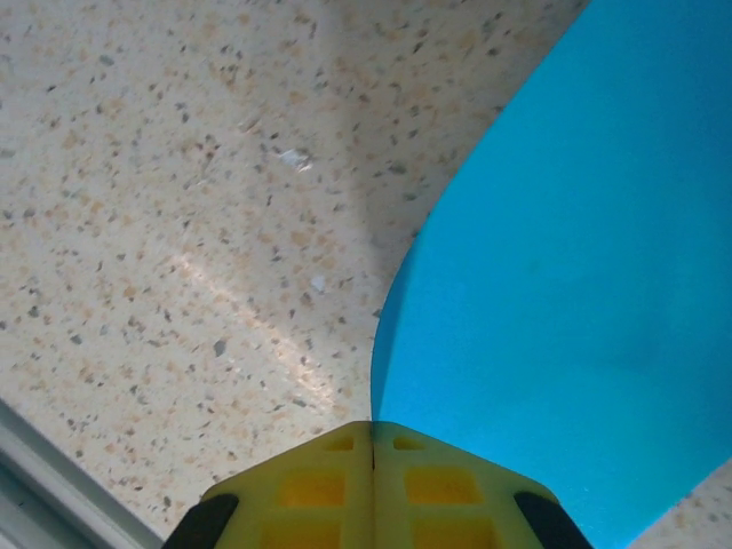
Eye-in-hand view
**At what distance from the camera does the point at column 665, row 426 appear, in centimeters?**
Approx. 11.3 centimeters.

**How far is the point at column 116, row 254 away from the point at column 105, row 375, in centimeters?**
Approx. 3.9 centimeters.

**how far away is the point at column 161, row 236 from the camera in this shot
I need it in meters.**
Approx. 0.132 meters.

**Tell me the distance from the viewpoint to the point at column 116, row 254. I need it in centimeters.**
Approx. 13.5 centimeters.

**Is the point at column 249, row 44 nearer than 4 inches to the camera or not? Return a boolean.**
False

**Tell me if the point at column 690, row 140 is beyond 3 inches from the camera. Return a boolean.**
True

